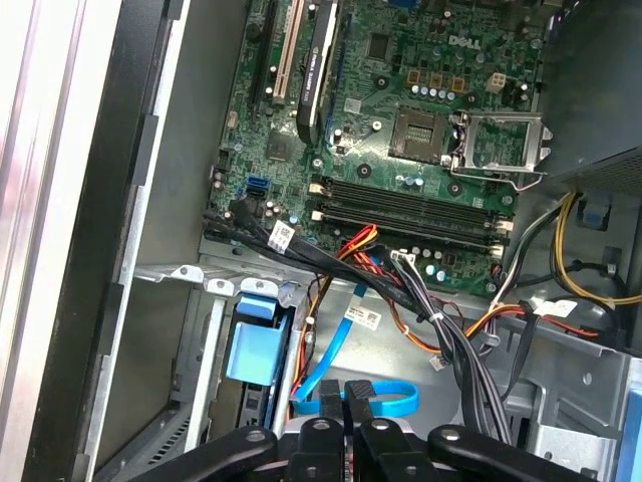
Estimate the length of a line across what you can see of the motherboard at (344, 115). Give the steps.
Real size ≈ 24.8 cm
Opposite edges: (233, 90), (539, 159)
Size in the image = √((539 - 233)² + (159 - 90)²) = 314 px
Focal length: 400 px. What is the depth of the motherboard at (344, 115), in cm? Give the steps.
Depth = focal length · real size / size in the image = 400 · 24.8 / 314 = 31.6 cm
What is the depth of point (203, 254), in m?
0.339
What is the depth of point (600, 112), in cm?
24.4
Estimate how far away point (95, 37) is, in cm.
35.2
